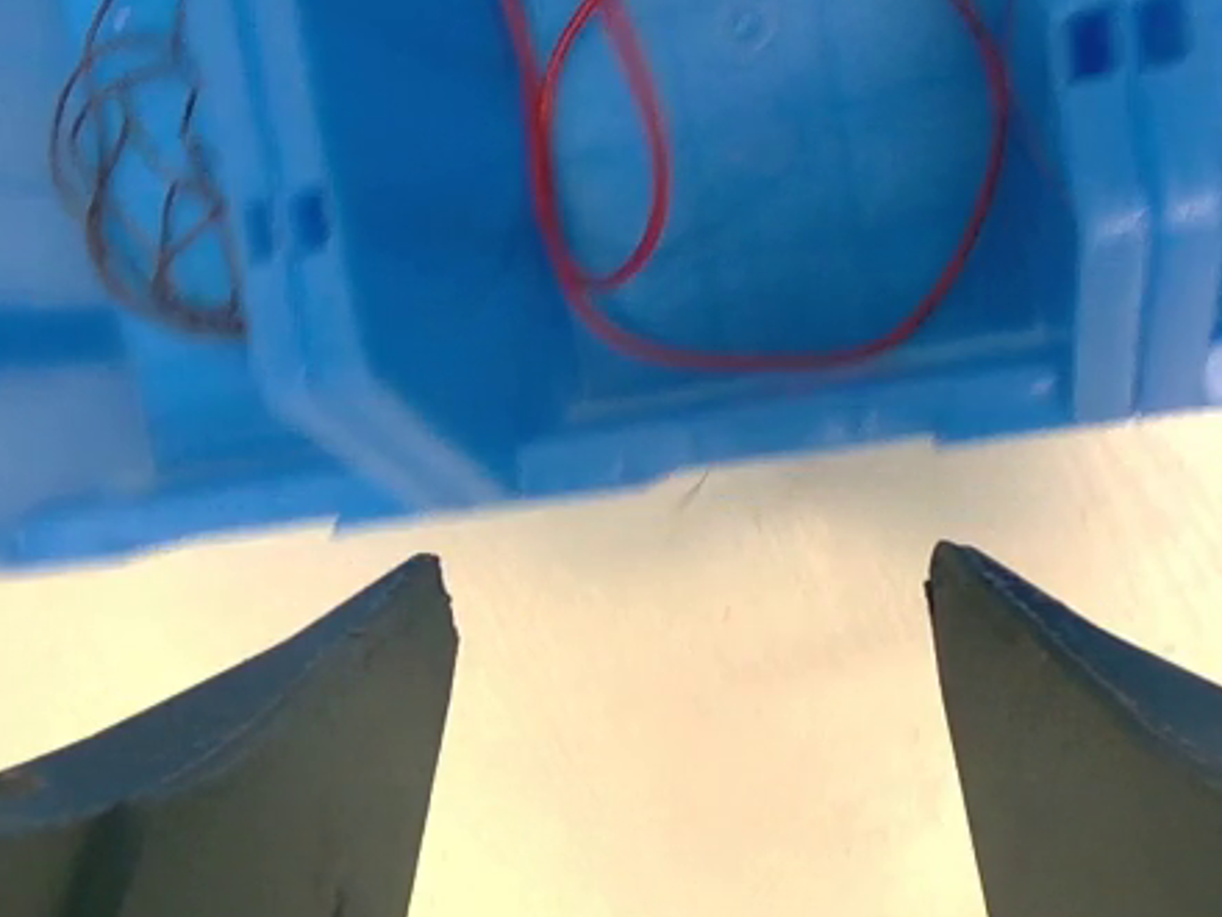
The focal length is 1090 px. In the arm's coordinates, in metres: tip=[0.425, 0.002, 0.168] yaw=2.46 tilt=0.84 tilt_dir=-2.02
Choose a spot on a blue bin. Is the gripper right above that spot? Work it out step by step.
Blue bin: at (9, 420)
Where the gripper would land: (840, 464)
Offset right in the image ≈ -0.226 m
Offset up in the image ≈ 0.014 m
Image right, in the arm's axes = (cos(yaw), sin(yaw)) = (cos(2.46), sin(2.46)) = (-0.777, 0.630)
Image up, in the arm's axes = (-sin(yaw), cos(yaw)) = (-0.630, -0.777)
Move = offset right × image right + offset up × image up = -0.226 × (-0.777, 0.630) + 0.014 × (-0.630, -0.777) = (0.167, -0.153) m
Goal = tip + move = (0.425, 0.002) + (0.167, -0.153) = (0.592, -0.151) m
Length of the move = √(0.167² + (-0.153)²) = 0.226 m
Lined up (within 0.02 m)? 0.226 ≥ 0.02, so no
